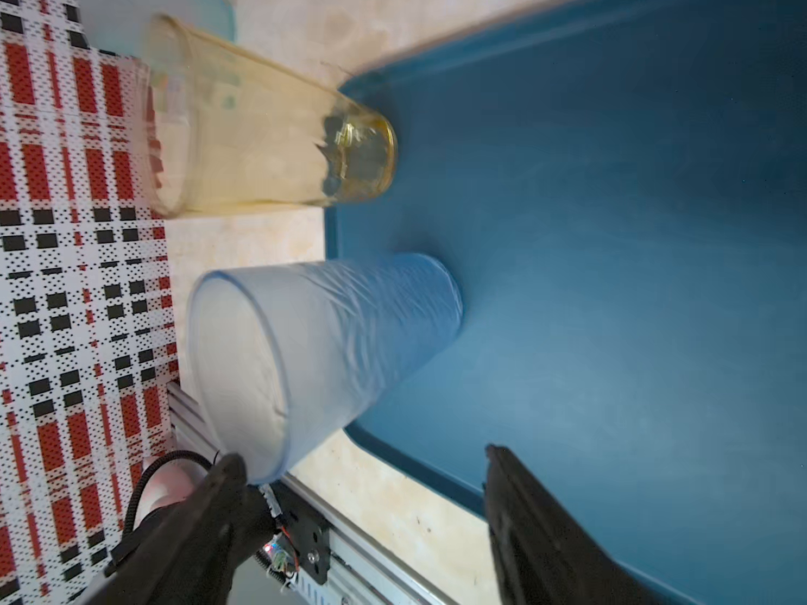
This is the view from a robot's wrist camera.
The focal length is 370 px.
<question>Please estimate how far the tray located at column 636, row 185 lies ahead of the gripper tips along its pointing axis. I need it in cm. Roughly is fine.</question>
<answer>11 cm or so.</answer>
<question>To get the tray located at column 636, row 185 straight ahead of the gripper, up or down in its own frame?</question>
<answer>Move up.</answer>
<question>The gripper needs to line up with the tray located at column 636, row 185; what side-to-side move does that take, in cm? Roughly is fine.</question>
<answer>12 cm to the right.</answer>
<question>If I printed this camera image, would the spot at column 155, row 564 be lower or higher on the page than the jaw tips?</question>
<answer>The spot at column 155, row 564 is lower in the camera image.</answer>
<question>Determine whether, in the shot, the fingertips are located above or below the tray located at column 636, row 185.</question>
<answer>In the shot, the fingertips are below the tray located at column 636, row 185.</answer>
